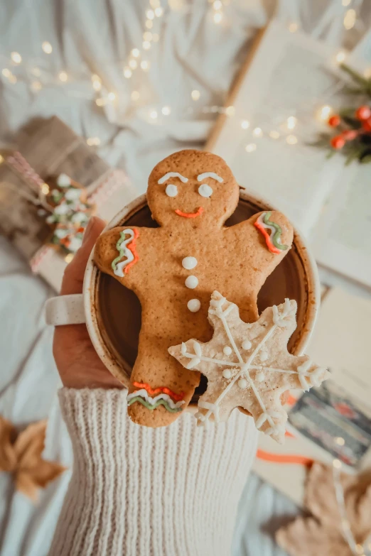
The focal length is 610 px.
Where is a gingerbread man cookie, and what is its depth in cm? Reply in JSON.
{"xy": [186, 272], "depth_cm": 27.5}
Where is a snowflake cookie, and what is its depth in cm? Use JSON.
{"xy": [249, 365], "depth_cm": 25.9}
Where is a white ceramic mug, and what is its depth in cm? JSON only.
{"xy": [88, 297], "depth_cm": 29.4}
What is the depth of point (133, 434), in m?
0.334
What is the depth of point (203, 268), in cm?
27.5
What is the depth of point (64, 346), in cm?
36.0
